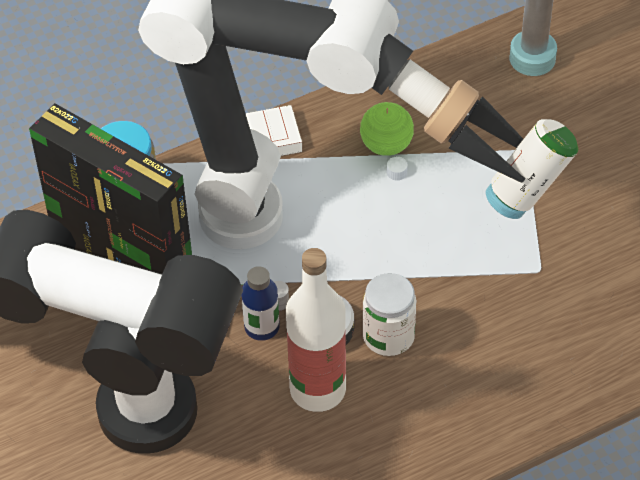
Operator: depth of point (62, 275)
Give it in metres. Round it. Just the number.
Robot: 2.4
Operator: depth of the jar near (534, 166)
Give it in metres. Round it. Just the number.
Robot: 2.4
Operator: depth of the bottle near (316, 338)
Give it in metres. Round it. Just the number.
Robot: 2.4
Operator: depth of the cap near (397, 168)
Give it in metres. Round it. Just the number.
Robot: 2.8
